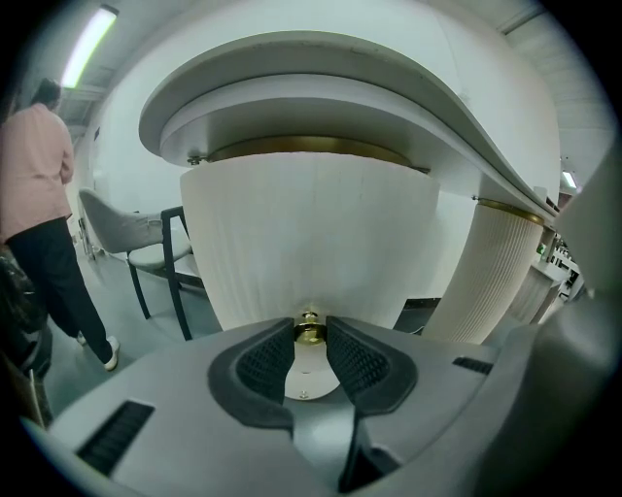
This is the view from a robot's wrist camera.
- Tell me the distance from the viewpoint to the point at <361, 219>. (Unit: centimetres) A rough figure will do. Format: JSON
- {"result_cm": 9}
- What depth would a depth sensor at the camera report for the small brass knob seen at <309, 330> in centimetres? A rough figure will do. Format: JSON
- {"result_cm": 10}
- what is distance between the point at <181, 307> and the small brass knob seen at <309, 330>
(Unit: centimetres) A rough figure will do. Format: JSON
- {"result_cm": 82}
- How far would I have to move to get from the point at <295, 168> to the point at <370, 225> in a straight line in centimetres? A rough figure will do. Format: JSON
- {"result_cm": 6}
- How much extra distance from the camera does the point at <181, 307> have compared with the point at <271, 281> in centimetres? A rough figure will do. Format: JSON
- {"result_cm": 45}
